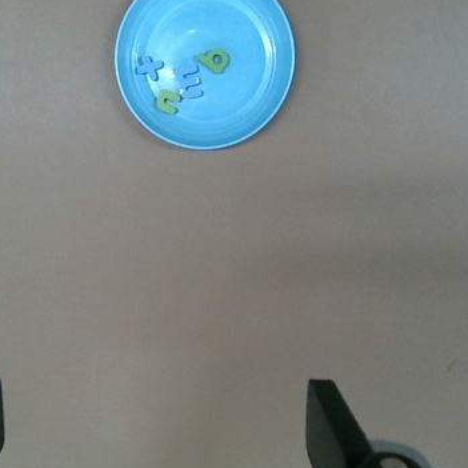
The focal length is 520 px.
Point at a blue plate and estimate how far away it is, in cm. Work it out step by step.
Pixel: (204, 51)
Opposite edges: (116, 56), (294, 56)
Apparent span = 294 - 116 = 178 px
Real span ≈ 19.8 cm
Distance from the camera = focal length × real span / apparent span = 520 × 19.8 / 178 = 57.8 cm
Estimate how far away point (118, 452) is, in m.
0.683
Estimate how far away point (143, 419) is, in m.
0.674
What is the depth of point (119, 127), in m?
0.610
